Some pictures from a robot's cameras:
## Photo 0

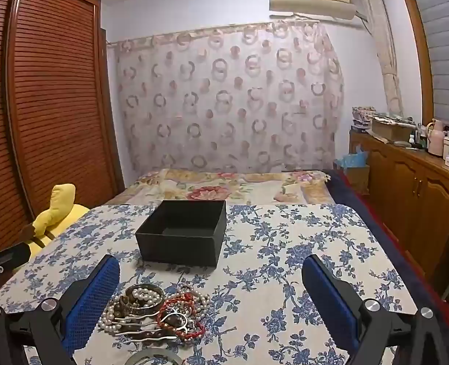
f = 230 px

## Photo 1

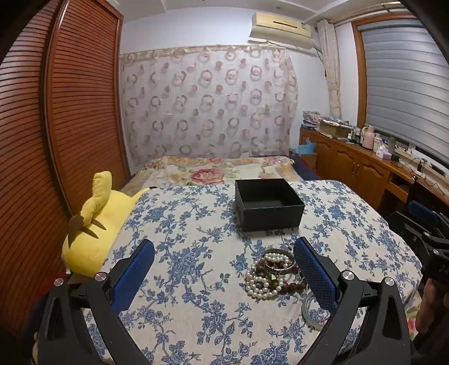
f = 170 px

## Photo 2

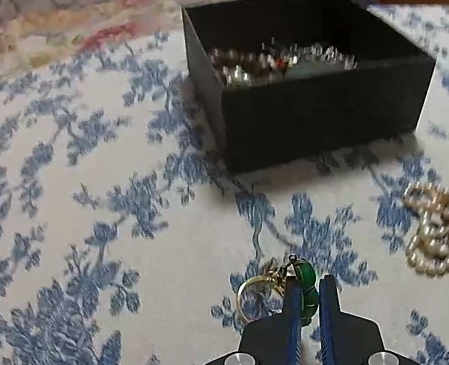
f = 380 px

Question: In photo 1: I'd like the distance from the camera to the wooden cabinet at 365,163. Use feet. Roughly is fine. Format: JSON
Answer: {"result_ft": 4}

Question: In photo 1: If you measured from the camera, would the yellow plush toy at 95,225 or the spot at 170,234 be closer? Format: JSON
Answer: {"result": "spot at 170,234"}

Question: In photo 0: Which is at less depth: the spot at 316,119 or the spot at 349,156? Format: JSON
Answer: {"result": "spot at 349,156"}

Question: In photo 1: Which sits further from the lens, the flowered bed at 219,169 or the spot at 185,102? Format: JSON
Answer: {"result": "spot at 185,102"}

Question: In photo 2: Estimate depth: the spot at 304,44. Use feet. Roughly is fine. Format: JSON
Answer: {"result_ft": 1}

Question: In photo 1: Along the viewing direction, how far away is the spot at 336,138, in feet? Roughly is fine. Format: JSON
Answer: {"result_ft": 5}

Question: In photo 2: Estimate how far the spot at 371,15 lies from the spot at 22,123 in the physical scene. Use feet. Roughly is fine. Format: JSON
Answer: {"result_ft": 1}

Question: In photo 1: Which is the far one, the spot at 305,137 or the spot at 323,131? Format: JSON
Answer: {"result": "spot at 305,137"}

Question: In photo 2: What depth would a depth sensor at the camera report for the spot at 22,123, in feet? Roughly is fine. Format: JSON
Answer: {"result_ft": 1}

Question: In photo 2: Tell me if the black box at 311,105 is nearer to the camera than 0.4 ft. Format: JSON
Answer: {"result": false}

